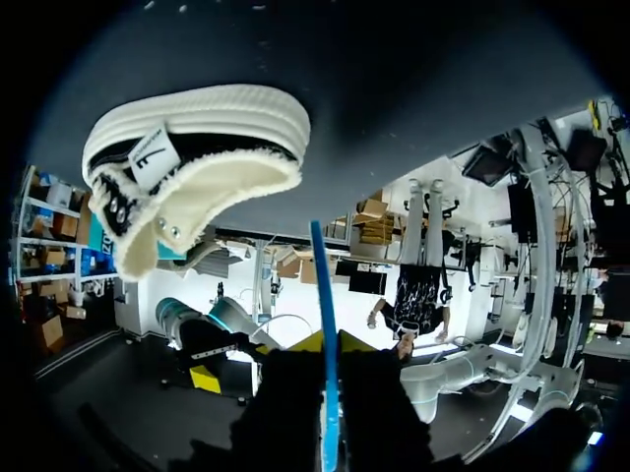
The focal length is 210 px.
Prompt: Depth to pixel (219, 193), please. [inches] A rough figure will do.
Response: 6 inches

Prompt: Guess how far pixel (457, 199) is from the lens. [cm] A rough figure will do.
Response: 193 centimeters

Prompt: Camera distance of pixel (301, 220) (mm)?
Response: 484 millimeters

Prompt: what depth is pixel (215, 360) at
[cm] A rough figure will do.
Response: 22 centimeters

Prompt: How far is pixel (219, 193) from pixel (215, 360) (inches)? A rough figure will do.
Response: 9 inches

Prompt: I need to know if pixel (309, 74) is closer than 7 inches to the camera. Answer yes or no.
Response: Yes

